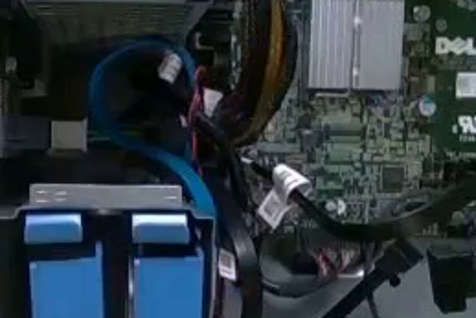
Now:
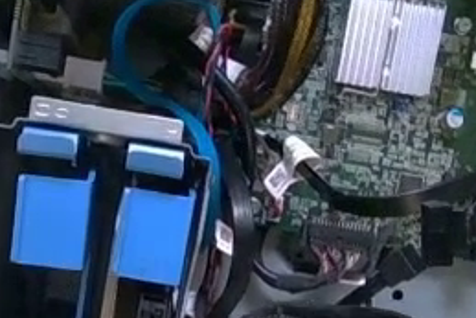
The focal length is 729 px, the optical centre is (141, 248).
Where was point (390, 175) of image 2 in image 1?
[372, 169]
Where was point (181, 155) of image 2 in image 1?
[183, 218]
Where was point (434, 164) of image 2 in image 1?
[413, 152]
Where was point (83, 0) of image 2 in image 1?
[52, 56]
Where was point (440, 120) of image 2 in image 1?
[413, 109]
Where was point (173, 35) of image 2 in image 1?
[144, 75]
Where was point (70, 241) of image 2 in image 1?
out of view
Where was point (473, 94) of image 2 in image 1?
[441, 79]
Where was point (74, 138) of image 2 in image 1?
[77, 220]
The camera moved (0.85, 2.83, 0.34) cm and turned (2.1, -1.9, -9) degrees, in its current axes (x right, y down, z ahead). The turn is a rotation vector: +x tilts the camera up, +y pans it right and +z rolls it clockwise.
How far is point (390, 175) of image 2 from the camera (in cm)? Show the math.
Same point in image 1: (372, 169)
Lens distortion: small
With the camera's turn undone = (372, 169) rotated by (-2.1, 1.9, 9) degrees = (406, 234)
Shift in y = 234 − 175 = 59 px
Pixels from centre = 234 − 248 = -14 px
Depth = (focal length × move down − pixels from centre × move ahead) / shift = (729 × 2.83 − (-14) × 0.34) / 59 = (2063.07 − (-4.76)) / 59 = 2067.83 / 59 = 35.0 cm
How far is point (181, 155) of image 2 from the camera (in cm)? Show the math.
Same point in image 1: (183, 218)
Lens distortion: small
With the camera's turn undone = (183, 218) rotated by (-2.1, 1.9, 9) degrees = (209, 253)
Shift in y = 253 − 155 = 98 px
Pixels from centre = 253 − 248 = 5 px
Depth = (focal length × move down − pixels from centre × move ahead) / shift = (729 × 2.83 − 5 × 0.34) / 98 = (2063.07 − 1.7) / 98 = 2061.37 / 98 = 21.0 cm
